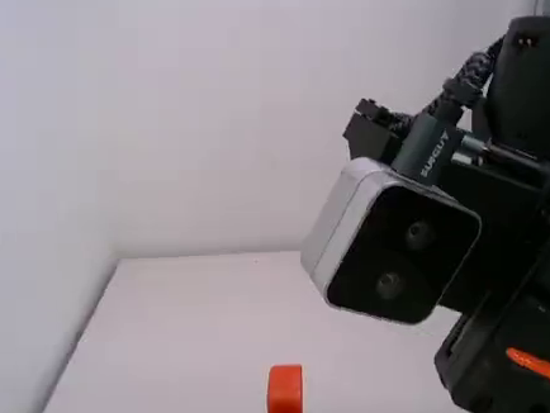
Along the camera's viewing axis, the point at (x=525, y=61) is 20.0 cm out.
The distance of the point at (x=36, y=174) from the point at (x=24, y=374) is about 25.4 cm.
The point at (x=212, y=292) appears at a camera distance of 74.4 cm.
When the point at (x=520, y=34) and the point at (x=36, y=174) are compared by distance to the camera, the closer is the point at (x=520, y=34).
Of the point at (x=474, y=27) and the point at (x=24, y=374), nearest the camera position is the point at (x=24, y=374).
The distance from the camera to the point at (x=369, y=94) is 90.3 cm.
